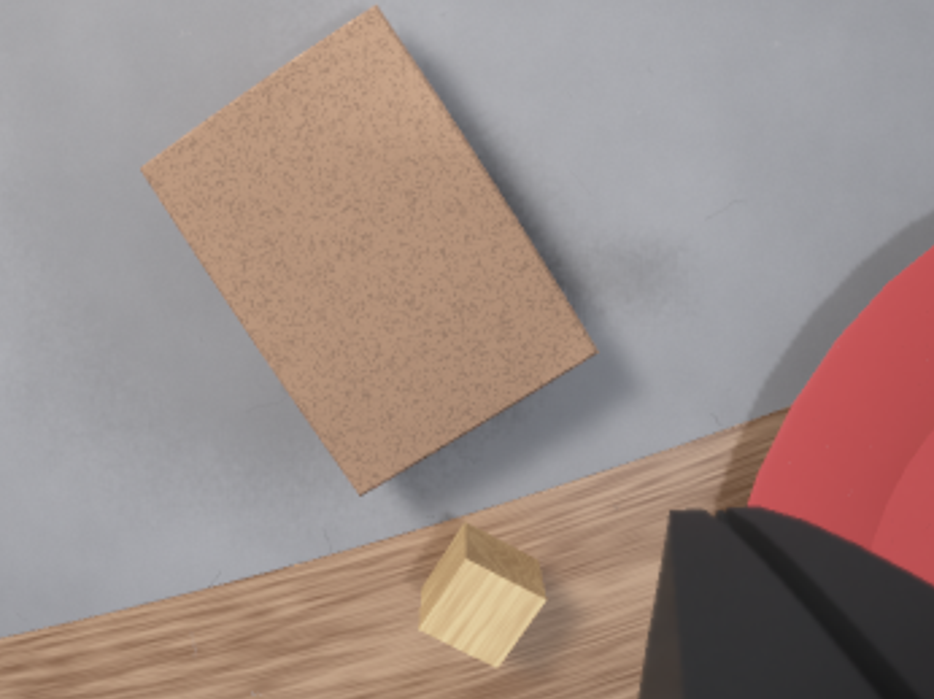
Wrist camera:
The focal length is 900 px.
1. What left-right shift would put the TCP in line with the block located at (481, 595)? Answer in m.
Left by 0.016 meters
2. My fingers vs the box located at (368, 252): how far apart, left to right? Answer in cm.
Left by 4.3 centimeters
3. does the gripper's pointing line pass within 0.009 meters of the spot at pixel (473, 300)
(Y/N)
N
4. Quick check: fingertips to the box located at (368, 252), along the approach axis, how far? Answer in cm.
Approx. 11.0 centimeters
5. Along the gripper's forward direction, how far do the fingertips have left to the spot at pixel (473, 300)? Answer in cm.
Approx. 10.7 centimeters
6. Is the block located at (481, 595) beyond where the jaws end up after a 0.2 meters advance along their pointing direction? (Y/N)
N
